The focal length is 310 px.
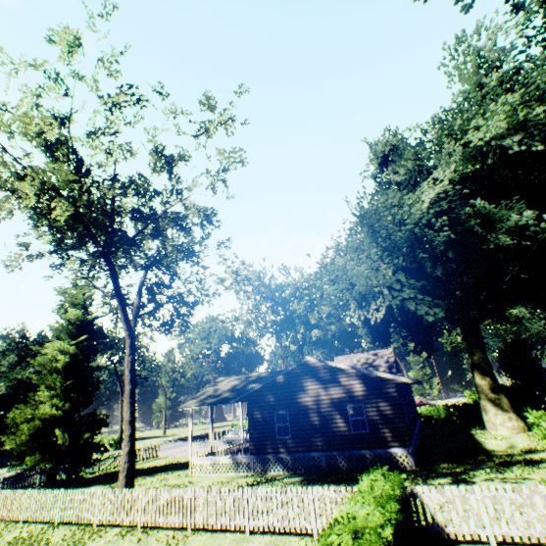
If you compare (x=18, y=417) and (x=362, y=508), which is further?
(x=18, y=417)

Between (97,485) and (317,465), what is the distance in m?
15.7

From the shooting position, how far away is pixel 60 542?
1267cm

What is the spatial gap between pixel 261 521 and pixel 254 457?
35.6 ft

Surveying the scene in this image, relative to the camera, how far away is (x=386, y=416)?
18.8 m

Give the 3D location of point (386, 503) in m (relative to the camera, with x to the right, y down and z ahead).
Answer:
(2.64, 5.32, 7.45)

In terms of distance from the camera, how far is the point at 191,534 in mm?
11815

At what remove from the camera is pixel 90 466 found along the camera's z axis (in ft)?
80.5

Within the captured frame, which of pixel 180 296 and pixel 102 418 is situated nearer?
pixel 180 296

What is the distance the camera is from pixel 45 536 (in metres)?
13.5

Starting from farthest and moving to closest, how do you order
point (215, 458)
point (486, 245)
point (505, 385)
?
1. point (505, 385)
2. point (215, 458)
3. point (486, 245)

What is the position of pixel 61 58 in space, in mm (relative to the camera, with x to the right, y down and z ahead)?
(-9258, -9423, 13483)

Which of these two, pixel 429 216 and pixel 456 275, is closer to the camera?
pixel 429 216

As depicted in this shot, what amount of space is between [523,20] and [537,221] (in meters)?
18.3

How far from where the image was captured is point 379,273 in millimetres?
26032

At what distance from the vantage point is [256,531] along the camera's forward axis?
37.8ft

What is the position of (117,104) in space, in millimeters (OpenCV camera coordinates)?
(-7739, -8416, 15384)

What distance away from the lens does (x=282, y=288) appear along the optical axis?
47670 millimetres

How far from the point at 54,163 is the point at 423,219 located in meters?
20.2

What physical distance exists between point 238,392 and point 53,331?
16.7 meters

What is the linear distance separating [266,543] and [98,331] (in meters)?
23.7

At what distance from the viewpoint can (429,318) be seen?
21.1 metres

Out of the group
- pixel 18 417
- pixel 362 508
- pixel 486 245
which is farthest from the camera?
pixel 18 417
